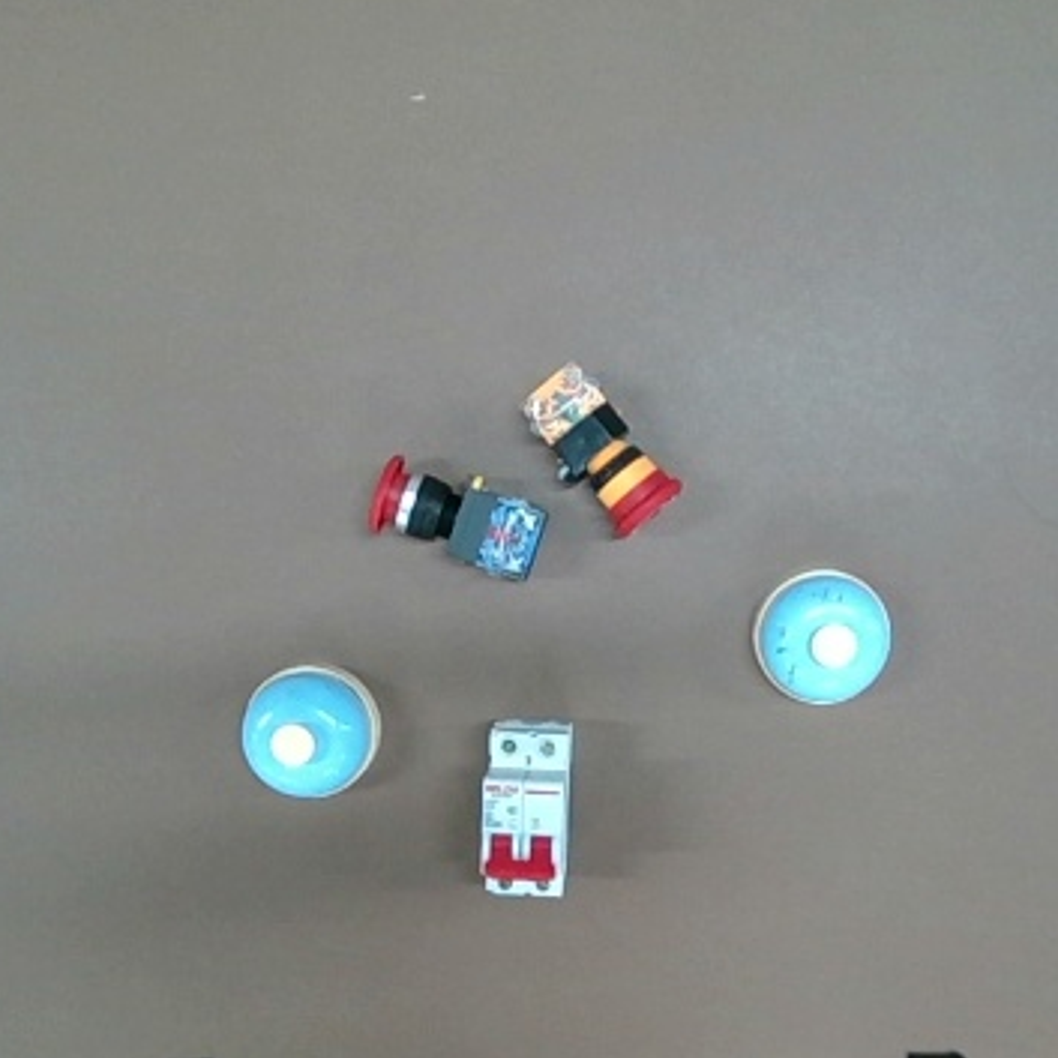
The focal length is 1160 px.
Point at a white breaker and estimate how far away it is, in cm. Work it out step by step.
Location: (529, 753)
Edges: (482, 806), (566, 809)
Span in the image = √((566 - 482)² + (809 - 806)²) = 84 px
True span ≈ 3.6 cm
Distance = focal length · true span / span in the image = 1160 · 3.6 / 84 = 49.7 cm
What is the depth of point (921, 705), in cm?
56.5
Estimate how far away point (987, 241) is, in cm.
53.5
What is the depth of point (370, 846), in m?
0.574
